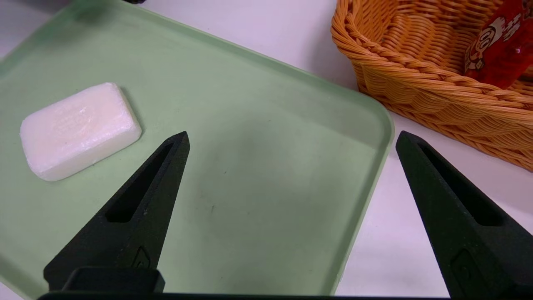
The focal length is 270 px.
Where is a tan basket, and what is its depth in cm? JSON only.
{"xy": [404, 38], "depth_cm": 28.1}
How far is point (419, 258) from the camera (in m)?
0.207
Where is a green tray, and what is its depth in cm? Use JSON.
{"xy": [291, 134], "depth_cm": 24.7}
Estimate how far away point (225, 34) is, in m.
0.304
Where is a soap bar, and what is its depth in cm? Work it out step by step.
Position in the image: (82, 128)
Opposite edges: (61, 100), (93, 164)
Size in the image = √((93 - 61)² + (164 - 100)²) = 72 px
Physical size ≈ 6.2 cm
Depth = focal length · physical size / size in the image = 270 · 6.2 / 72 = 23.2 cm
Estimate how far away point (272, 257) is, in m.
0.204
